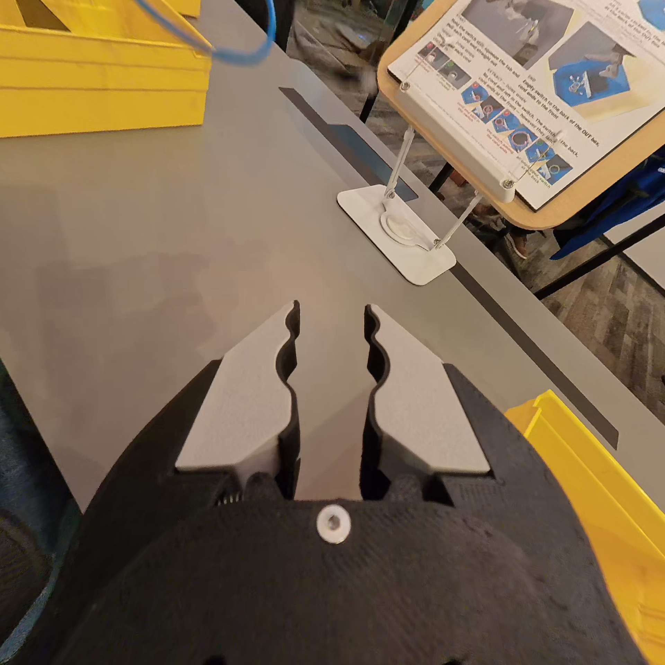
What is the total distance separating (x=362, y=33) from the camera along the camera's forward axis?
12.097 feet

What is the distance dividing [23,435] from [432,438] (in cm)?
30.8

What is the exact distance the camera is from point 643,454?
18.74 inches

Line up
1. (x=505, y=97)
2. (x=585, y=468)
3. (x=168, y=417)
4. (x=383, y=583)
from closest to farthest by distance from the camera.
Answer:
(x=383, y=583)
(x=168, y=417)
(x=585, y=468)
(x=505, y=97)

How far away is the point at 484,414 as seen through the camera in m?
0.07

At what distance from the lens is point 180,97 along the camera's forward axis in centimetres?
39.8

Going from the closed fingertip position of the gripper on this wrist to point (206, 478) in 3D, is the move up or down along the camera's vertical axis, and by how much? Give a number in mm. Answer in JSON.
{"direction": "down", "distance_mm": 46}

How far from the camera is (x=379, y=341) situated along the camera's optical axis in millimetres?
104

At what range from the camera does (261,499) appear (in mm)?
56

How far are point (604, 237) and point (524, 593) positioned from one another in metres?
4.92

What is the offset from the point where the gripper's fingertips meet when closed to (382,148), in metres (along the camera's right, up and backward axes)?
(0.122, 0.435, -0.530)

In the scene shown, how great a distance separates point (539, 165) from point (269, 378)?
17.20 inches

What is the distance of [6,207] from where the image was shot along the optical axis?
0.27 meters

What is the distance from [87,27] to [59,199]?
0.34m

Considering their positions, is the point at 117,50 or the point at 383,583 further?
the point at 117,50

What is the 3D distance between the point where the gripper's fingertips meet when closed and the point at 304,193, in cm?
39.0

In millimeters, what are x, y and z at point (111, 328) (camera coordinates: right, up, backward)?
(-204, 4, -258)

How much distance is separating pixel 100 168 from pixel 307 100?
0.52 m

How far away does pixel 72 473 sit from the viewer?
0.660ft

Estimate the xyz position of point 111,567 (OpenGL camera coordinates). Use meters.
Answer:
(-0.037, -0.040, -0.047)

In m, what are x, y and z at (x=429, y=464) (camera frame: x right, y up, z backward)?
(0.022, -0.030, -0.063)

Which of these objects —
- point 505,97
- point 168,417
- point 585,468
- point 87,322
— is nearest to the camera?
point 168,417

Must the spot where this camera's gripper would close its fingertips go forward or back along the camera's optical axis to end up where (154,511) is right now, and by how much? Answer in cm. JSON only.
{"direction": "back", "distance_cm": 9.8}

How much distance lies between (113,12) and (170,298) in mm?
499

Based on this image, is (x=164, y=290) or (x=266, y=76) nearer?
(x=164, y=290)

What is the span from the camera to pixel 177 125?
426mm

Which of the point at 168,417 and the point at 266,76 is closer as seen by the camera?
the point at 168,417
